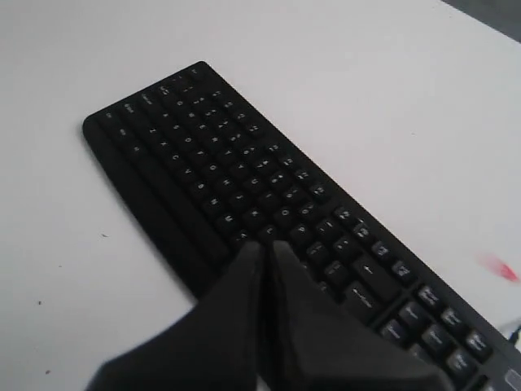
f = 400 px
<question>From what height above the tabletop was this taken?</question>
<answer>about 29.7 cm</answer>
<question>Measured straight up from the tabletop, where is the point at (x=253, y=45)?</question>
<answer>about 0.0 cm</answer>
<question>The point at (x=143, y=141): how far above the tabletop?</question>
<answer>about 1.9 cm</answer>
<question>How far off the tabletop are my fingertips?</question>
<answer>about 18.0 cm</answer>
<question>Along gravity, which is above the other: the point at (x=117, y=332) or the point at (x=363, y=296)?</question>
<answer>the point at (x=363, y=296)</answer>
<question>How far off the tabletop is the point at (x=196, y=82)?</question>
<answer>about 2.1 cm</answer>
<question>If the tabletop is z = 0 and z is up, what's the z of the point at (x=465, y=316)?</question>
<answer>about 2.4 cm</answer>
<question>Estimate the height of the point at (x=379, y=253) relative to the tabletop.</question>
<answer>about 2.4 cm</answer>
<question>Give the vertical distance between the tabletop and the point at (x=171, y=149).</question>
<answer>about 2.1 cm</answer>
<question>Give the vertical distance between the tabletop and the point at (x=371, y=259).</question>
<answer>about 2.3 cm</answer>
